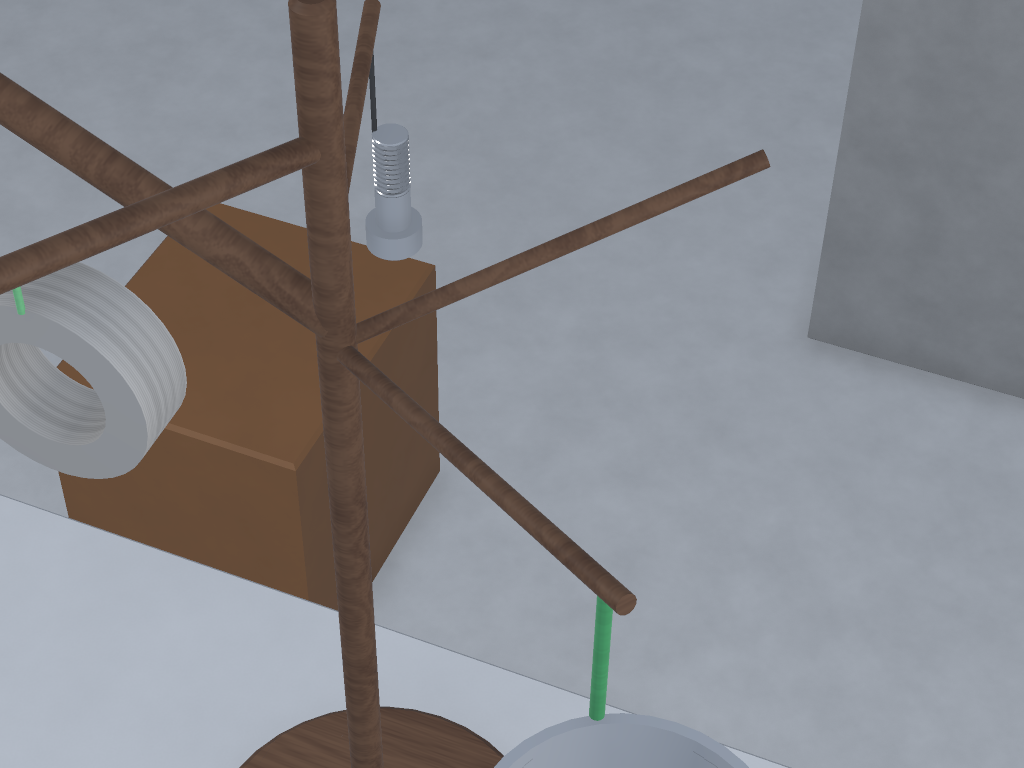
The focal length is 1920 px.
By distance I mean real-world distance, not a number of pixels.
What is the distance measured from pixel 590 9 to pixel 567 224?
469 mm

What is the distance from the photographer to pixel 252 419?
1699 mm

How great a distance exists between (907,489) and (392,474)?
560 mm

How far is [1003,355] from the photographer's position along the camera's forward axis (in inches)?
83.43

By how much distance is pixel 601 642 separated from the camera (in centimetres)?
45.4

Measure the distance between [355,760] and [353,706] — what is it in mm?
33

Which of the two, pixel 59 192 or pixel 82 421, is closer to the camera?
pixel 82 421

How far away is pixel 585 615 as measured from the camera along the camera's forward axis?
1928mm

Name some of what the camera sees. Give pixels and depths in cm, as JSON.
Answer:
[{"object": "bolt", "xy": [392, 198], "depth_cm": 61.5}]

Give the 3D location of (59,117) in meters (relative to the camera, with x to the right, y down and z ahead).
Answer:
(-0.124, -0.073, 0.526)

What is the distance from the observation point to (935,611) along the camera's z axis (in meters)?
1.937

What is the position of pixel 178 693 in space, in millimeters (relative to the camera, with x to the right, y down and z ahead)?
(-137, 127, 791)

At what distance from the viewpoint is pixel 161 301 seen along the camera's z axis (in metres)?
1.807

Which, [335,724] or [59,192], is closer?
[335,724]

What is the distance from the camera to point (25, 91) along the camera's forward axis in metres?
0.526

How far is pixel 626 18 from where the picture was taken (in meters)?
2.676

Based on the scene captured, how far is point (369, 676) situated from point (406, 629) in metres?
1.278

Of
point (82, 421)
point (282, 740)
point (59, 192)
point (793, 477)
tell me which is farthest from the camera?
point (59, 192)
